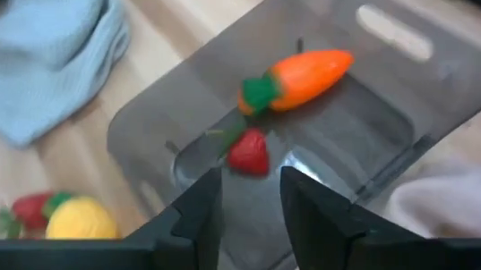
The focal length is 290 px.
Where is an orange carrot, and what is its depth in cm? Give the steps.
Location: (304, 75)
Edges: (239, 108), (349, 53)
Apparent span = √((349 - 239)² + (108 - 53)²) = 123 px
Actual span ≈ 9.7 cm
Depth = focal length · actual span / apparent span = 290 · 9.7 / 123 = 22.9 cm
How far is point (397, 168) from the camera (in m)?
0.215
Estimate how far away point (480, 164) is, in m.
0.205
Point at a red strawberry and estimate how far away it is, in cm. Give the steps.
Location: (247, 154)
Edges: (248, 129), (248, 173)
Apparent span = 173 - 129 = 44 px
Actual span ≈ 3.5 cm
Depth = focal length · actual span / apparent span = 290 · 3.5 / 44 = 23.1 cm
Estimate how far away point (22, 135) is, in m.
0.290
